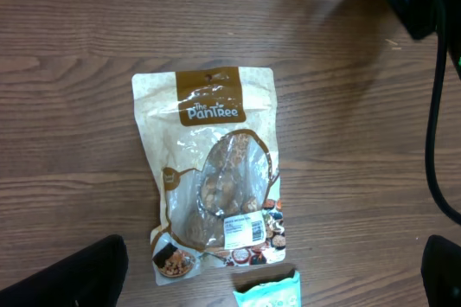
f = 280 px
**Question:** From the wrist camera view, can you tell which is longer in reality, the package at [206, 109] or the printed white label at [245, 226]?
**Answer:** the package

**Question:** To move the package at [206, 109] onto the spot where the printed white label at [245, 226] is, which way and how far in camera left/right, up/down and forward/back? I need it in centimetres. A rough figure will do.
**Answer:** right: 4 cm, down: 13 cm, forward: 2 cm

